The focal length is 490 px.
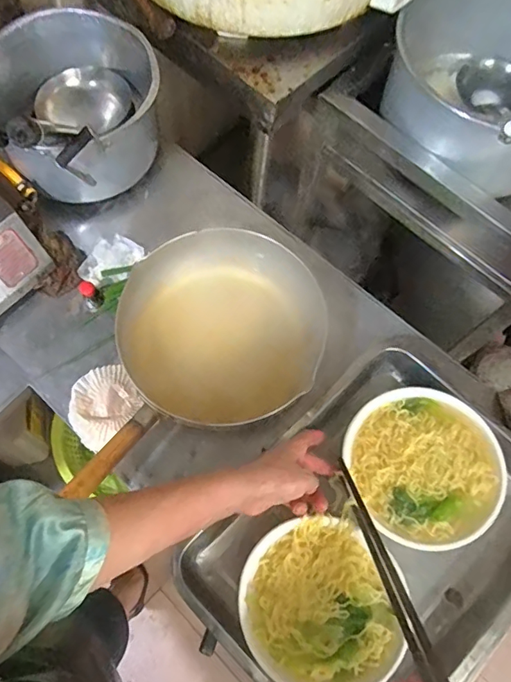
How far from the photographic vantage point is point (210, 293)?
61.1cm

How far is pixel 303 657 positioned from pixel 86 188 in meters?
0.63

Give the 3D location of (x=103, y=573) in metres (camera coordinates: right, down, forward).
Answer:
(-0.117, 0.178, 0.356)

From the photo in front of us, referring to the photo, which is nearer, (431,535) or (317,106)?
(431,535)

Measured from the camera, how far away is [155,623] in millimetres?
1091

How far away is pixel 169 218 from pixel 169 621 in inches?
36.21

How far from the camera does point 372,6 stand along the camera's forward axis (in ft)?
2.26

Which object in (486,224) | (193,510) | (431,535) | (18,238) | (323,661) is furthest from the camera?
(486,224)

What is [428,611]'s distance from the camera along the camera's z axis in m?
0.54

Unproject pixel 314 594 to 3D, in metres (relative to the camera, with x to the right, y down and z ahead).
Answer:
(0.059, 0.257, 0.489)

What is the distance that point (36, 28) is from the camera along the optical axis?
0.67m

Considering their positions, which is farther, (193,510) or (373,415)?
(373,415)

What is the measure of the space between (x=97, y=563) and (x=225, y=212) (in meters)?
0.51

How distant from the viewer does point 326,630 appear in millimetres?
473

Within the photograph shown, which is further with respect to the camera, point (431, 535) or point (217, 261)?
point (217, 261)

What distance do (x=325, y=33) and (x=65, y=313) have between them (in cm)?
51.4

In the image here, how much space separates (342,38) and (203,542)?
2.248 feet

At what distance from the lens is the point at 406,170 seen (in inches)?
31.73

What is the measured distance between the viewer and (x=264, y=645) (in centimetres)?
47.3

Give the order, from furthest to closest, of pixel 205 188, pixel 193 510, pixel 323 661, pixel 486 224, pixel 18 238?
pixel 486 224 → pixel 205 188 → pixel 18 238 → pixel 323 661 → pixel 193 510

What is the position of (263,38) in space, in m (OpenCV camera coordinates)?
(0.007, -0.401, 0.703)

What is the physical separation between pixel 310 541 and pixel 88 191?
0.54m

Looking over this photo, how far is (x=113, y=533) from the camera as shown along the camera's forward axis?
362 millimetres
